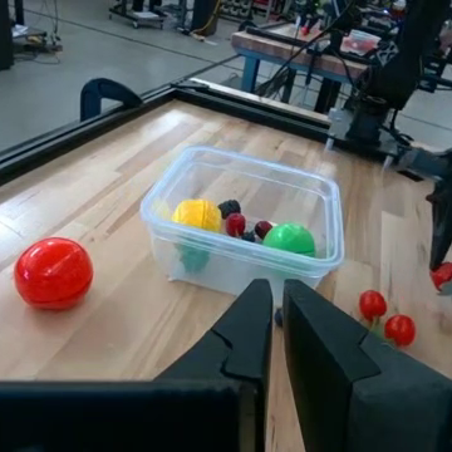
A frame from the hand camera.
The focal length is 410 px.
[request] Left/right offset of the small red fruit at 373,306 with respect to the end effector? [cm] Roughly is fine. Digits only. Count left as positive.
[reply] -10
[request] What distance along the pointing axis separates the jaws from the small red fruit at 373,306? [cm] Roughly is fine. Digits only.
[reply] 22
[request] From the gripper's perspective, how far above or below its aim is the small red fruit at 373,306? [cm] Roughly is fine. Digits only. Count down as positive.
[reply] +13
